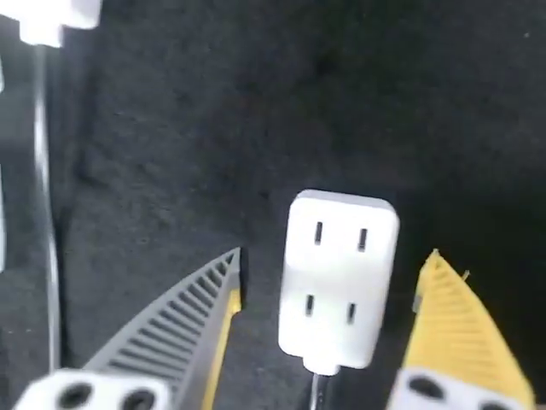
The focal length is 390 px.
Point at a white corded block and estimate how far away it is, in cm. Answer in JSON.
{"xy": [342, 235], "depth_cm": 10.8}
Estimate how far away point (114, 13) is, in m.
0.134
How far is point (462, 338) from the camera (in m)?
0.090
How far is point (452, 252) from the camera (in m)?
0.120
